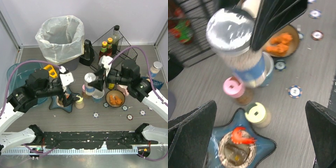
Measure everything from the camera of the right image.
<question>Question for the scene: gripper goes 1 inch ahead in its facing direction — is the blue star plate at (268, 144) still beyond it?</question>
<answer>Yes</answer>
